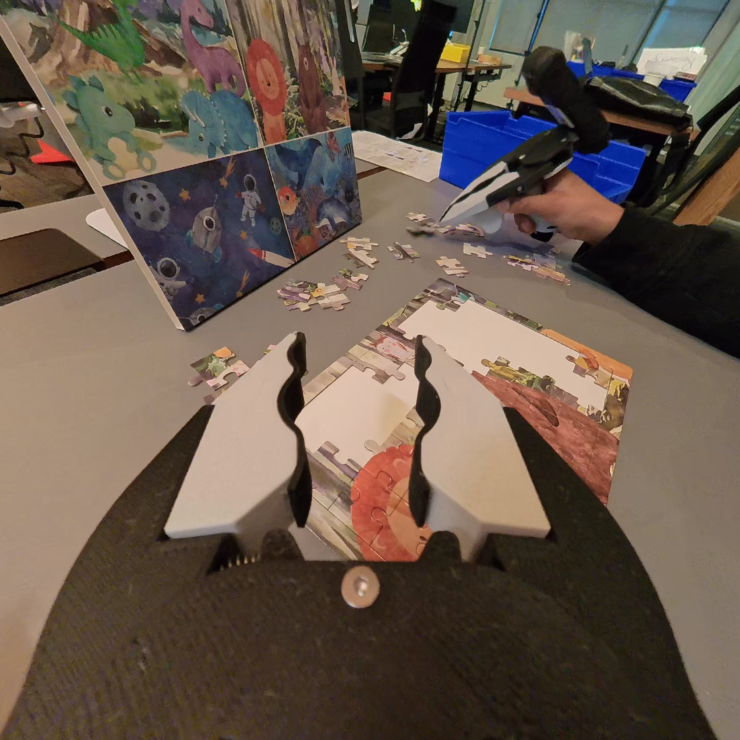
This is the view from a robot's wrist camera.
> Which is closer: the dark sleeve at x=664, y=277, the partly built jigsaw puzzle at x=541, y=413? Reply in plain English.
The partly built jigsaw puzzle is nearer.
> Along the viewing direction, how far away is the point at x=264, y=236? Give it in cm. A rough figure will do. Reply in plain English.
Its depth is about 32 cm.
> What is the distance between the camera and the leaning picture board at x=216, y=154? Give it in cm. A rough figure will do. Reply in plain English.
It's about 26 cm away.
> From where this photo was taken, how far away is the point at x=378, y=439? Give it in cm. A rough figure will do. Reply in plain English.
Approximately 23 cm.
